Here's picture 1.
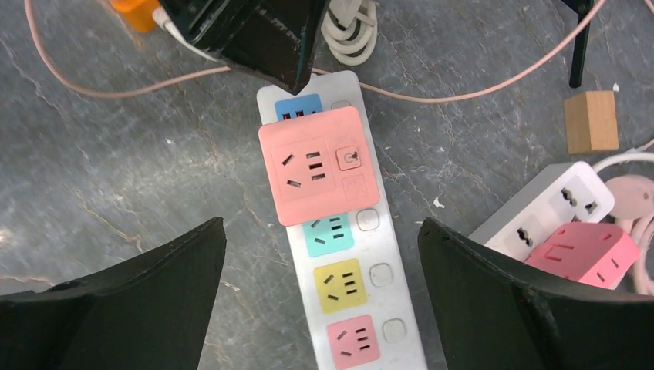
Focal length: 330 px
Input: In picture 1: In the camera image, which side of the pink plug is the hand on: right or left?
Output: Left.
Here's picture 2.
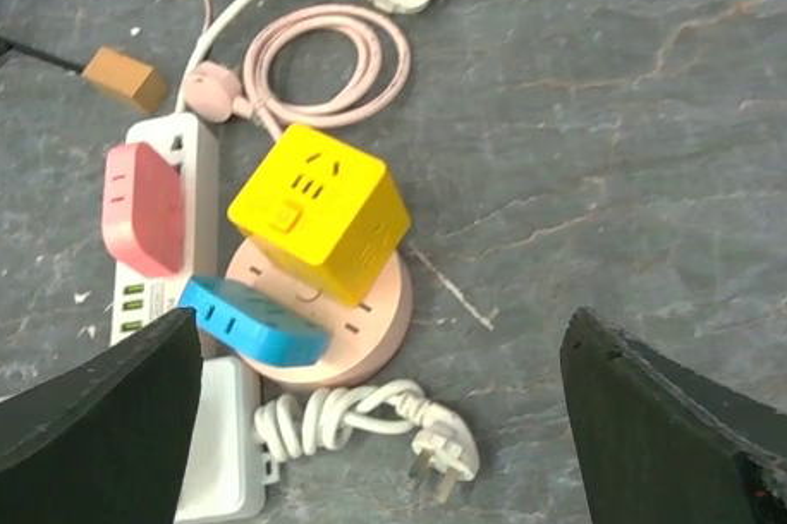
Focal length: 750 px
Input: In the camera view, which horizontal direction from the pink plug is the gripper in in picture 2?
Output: Right.
